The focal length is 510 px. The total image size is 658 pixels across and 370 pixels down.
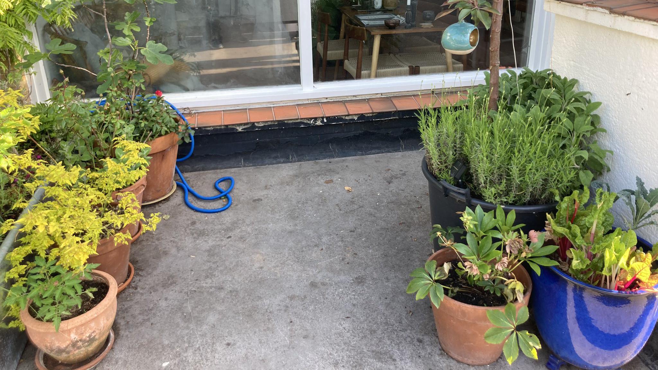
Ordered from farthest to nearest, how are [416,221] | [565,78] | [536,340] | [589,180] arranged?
[416,221] → [565,78] → [589,180] → [536,340]

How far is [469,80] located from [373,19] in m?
0.96

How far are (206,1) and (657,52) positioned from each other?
2.86 meters

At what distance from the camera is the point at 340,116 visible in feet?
12.8

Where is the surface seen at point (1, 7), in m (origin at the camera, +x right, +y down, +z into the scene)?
(-1.73, -0.93, 2.69)

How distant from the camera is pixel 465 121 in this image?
2.52 metres

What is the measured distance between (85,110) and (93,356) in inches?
55.7

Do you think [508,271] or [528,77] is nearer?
[508,271]

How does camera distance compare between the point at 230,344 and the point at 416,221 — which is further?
the point at 416,221

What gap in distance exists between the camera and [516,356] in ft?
5.95

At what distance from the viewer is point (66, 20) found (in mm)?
2957

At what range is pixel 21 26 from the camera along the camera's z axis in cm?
296

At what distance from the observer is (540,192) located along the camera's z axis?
232cm

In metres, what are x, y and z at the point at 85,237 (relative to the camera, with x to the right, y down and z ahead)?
(-1.04, 0.22, 2.17)

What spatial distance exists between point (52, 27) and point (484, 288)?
328cm

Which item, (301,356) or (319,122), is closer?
(301,356)

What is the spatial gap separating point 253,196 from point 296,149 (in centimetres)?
67

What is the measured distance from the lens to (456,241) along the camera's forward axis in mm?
2584

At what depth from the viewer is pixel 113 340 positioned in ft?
7.64

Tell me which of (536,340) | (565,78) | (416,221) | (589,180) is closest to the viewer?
(536,340)

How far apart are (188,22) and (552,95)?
257 cm

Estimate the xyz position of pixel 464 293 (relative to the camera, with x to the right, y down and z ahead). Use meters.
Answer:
(0.59, 0.47, 2.21)

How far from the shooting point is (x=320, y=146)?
13.3ft
